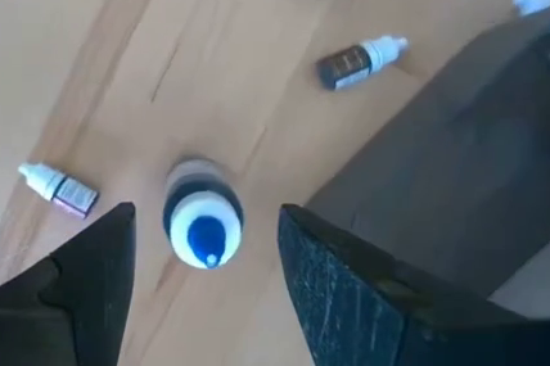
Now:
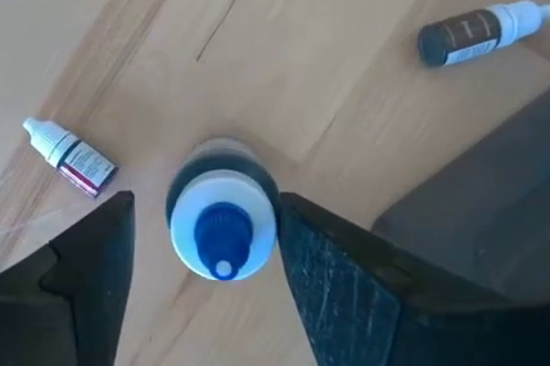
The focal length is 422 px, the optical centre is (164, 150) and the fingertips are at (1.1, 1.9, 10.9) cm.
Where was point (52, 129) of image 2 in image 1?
[43, 170]
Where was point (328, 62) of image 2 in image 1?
[252, 91]
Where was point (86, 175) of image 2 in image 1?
[75, 203]
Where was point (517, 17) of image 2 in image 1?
[380, 50]
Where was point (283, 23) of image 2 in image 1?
[215, 64]
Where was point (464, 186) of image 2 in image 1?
[364, 175]
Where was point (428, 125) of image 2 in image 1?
[332, 133]
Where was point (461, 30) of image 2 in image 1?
[343, 63]
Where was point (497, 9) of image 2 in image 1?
[367, 45]
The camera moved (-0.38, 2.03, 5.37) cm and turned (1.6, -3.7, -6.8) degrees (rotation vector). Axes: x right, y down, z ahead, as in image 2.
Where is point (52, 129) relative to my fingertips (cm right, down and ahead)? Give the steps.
Match in image 1: (43, 170)
Lens distortion: small
Corrected for the turn = (43, 170) rotated by (-1.6, 3.7, 6.8) degrees = (70, 169)
Parallax in y = 169 - 129 = 40 px
Pixels from centre = 169 - 150 = 19 px
Depth = (focal length * move down - pixels from centre * move ahead) / parallax = (422 * 2.03 - 19 * 5.37) / 40 = (856.66 - 102.03) / 40 = 754.63 / 40 = 18.9 cm
Right of the camera = (x - centre x) * depth / focal length = (52 - 164) * 18.9 / 422 = -5.0 cm
Down from the camera = (y - centre y) * depth / focal length = (129 - 150) * 18.9 / 422 = -0.9 cm
From the fingertips = (right, down, depth) - fingertips = (-5.0, -0.9, 18.9) - (1.1, 1.9, 10.9) = (-6.1, -2.8, 8.0) cm
Between the fingers? no
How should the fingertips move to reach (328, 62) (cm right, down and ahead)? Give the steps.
Match in image 1: (252, 91)
Lens distortion: small
Corrected for the turn = (252, 91) rotated by (-1.6, 3.7, 6.8) degrees = (286, 115)
Parallax in y = 115 - 62 = 53 px
Pixels from centre = 115 - 150 = -35 px
Depth = (focal length * move down - pixels from centre * move ahead) / parallax = (422 * 2.03 - (-35) * 5.37) / 53 = (856.66 - (-187.95)) / 53 = 1044.61 / 53 = 19.7 cm
Right of the camera = (x - centre x) * depth / focal length = (328 - 164) * 19.7 / 422 = 7.7 cm
Down from the camera = (y - centre y) * depth / focal length = (62 - 150) * 19.7 / 422 = -4.1 cm
From the fingertips = (right, down, depth) - fingertips = (7.7, -4.1, 19.7) - (1.1, 1.9, 10.9) = (6.6, -6.0, 8.8) cm
Between the fingers? no
